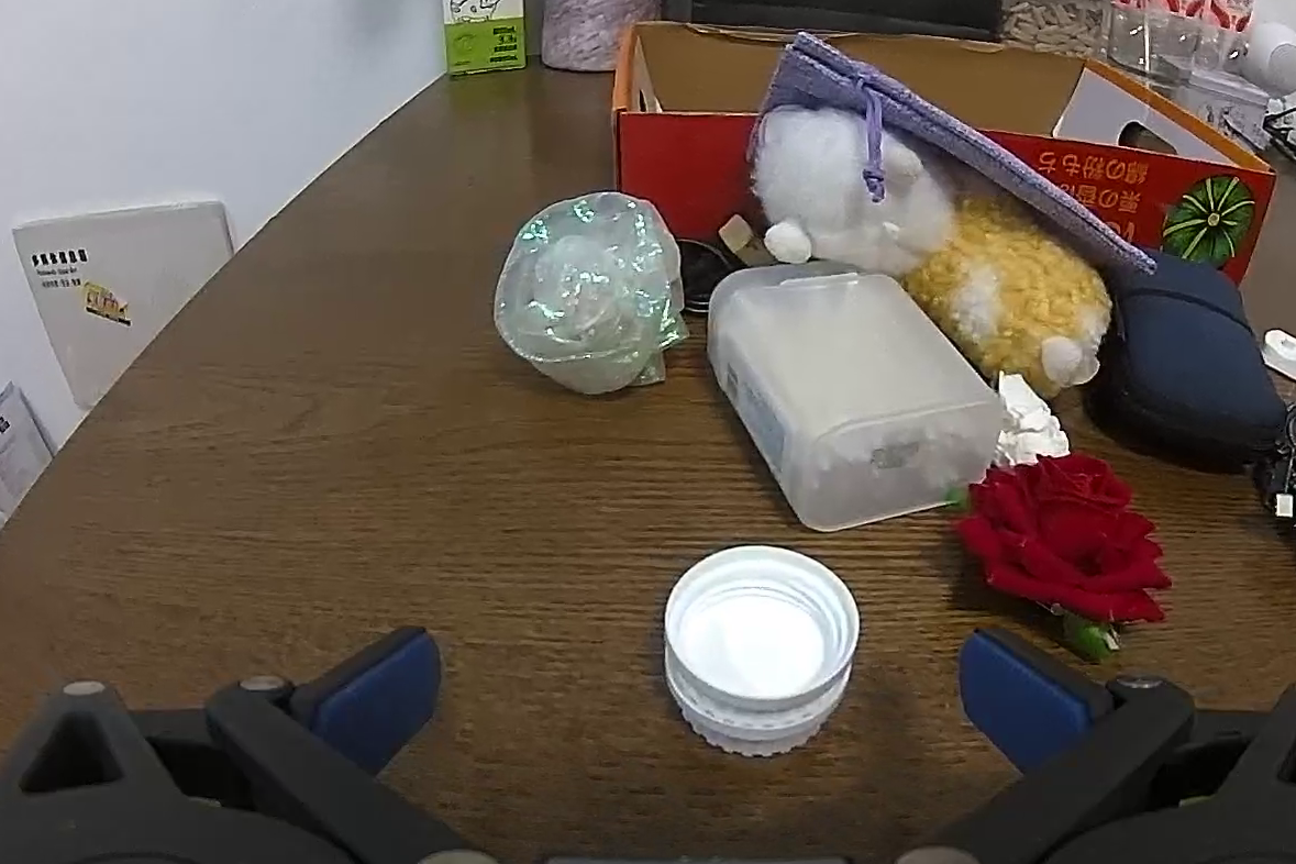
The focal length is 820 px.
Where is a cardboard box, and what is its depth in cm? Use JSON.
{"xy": [1169, 183], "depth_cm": 33.4}
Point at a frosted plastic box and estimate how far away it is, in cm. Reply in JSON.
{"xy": [863, 411], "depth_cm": 21.7}
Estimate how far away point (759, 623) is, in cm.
17.4
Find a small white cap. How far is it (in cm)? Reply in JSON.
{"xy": [1291, 356], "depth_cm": 30.8}
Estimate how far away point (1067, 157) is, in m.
0.326
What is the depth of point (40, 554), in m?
0.210
